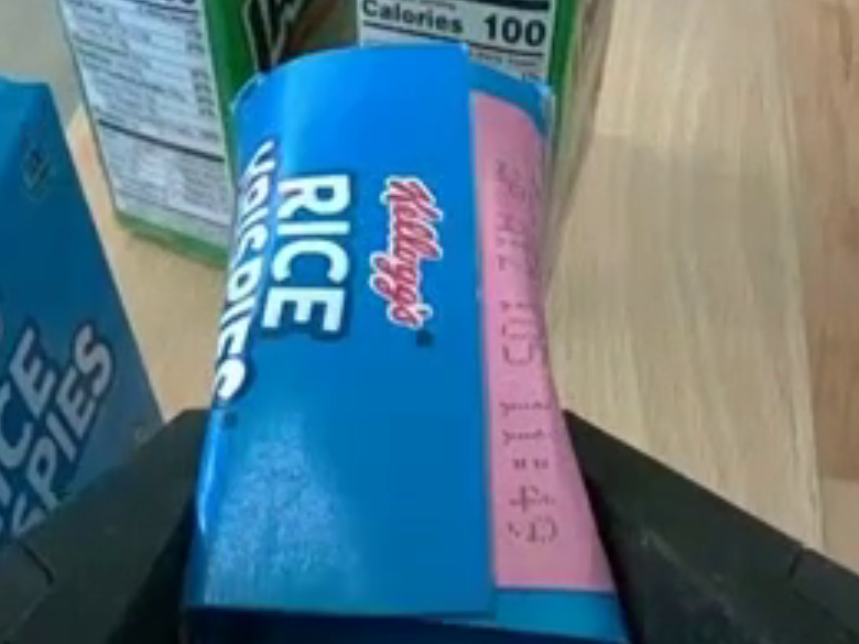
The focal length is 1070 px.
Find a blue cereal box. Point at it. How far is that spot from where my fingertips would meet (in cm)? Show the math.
Where the fingertips would meet: at (390, 463), depth ≈ 11.0 cm
Blue cereal box: at (381, 388), depth ≈ 8.6 cm
Ahead = object depth - fingertip depth = 8.6 - 11.0 = -2.4 cm
Right of the fingertips ≈ -0.3 cm
Down from the fingertips ≈ -1.0 cm
Distance = √(ahead² + right² + down²) = √((-2.4)² + (-0.3)² + (-1.0)²) = 2.6 cm
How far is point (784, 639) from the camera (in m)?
0.062
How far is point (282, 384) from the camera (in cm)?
8.6
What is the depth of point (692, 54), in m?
0.305
